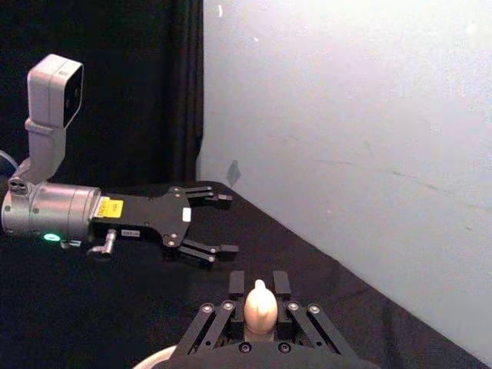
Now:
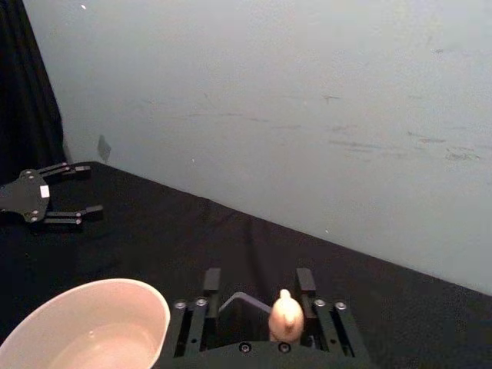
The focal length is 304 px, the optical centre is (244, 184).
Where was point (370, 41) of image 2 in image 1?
out of view
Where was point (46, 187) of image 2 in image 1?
[189, 210]
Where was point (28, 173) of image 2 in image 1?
[176, 190]
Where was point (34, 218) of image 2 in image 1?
[171, 242]
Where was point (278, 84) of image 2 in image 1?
[483, 149]
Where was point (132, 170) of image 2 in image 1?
[256, 201]
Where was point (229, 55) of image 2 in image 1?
[414, 104]
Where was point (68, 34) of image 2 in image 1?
[233, 62]
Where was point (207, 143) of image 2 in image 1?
[354, 197]
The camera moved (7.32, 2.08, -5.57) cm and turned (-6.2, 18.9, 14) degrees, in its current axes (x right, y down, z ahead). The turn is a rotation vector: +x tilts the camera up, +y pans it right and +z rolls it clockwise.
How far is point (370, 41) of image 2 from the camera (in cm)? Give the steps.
Same point in image 1: out of view, so can't triangulate
Depth by eye ≈ 35.4 cm
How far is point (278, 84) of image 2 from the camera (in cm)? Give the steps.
Same point in image 1: (483, 149)
Lens distortion: small
With the camera's turn undone = (483, 149) rotated by (6.2, -18.9, -14) degrees = (339, 86)
Disparity in x = 339 - 278 = 61 px
Pixels from centre = 339 - 244 = 95 px
Depth = (focal length · move right - pixels from centre · move ahead) / disparity = (304 · 7.32 - 95 · (-5.57)) / 61 = (2225.28 - (-529.15)) / 61 = 2754.43 / 61 = 45.2 cm
